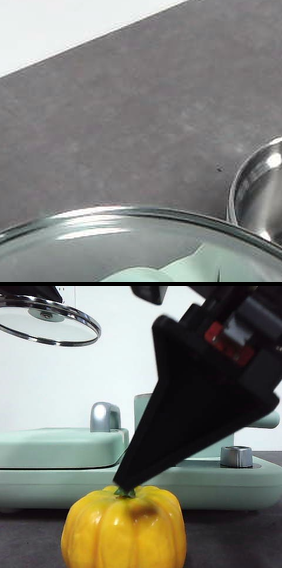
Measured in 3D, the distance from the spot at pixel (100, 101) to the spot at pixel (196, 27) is 201 mm.
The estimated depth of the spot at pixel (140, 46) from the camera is 715 mm.
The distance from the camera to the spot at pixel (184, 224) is 181 mm.
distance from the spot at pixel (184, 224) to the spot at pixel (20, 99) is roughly 493 mm
